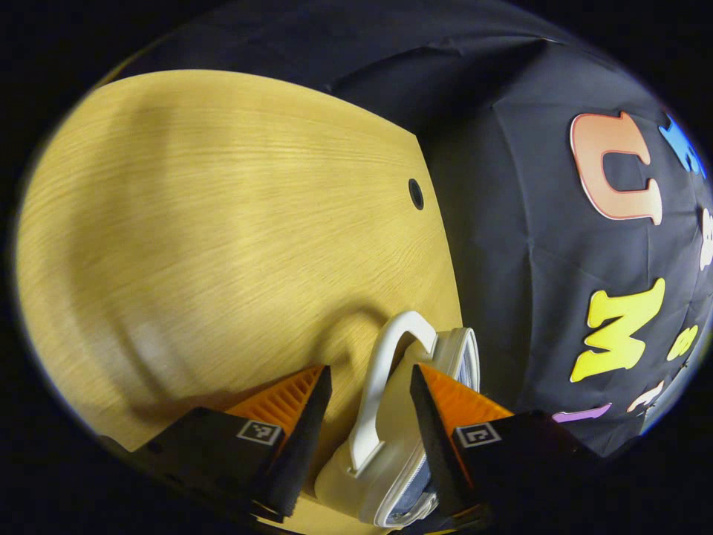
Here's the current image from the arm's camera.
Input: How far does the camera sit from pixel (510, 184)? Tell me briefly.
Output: Maybe 32.6 cm.
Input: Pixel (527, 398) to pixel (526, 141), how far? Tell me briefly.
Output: Roughly 77.1 cm in a straight line.
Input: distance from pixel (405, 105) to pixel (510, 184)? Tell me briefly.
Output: Close to 26.2 cm.
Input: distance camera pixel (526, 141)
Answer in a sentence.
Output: The depth is 27.4 cm.
